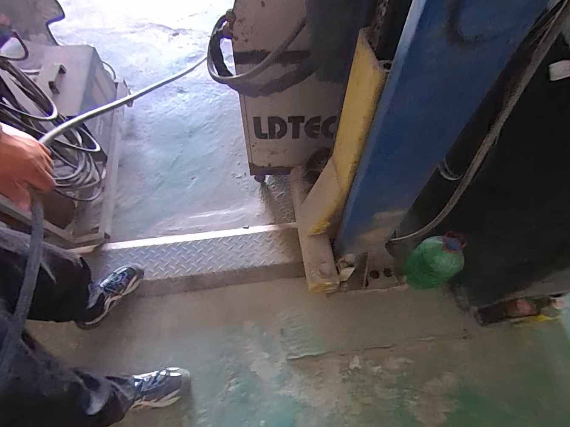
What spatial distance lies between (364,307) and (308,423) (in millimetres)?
442

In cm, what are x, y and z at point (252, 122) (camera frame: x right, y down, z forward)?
(-13.1, -36.2, 116.5)

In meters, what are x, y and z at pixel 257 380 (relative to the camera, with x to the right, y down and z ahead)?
(-0.098, 0.586, 1.029)

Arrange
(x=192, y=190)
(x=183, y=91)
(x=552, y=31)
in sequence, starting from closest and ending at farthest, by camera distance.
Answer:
(x=552, y=31)
(x=192, y=190)
(x=183, y=91)

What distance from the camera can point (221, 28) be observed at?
0.922 metres

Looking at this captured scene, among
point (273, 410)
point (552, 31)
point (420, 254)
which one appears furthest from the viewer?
point (420, 254)

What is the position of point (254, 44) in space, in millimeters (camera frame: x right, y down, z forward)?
(-100, -547, 950)

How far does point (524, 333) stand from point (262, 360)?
1.078 m

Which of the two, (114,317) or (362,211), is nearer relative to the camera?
(362,211)

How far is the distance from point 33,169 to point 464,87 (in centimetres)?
72.5

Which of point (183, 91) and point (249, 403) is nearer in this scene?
point (249, 403)

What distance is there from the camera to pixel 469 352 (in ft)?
3.718

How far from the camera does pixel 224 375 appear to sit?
103.1cm

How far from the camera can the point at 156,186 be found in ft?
4.958

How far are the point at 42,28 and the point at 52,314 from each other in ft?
6.533

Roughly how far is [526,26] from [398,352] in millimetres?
1033

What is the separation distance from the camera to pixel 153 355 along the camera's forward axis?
3.495 feet

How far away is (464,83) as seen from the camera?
0.507 meters

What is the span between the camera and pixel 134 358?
1.057m

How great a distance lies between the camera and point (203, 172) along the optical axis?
1.546m

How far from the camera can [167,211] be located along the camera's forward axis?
4.710 ft

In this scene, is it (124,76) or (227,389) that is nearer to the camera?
(227,389)

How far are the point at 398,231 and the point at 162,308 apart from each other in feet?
3.130
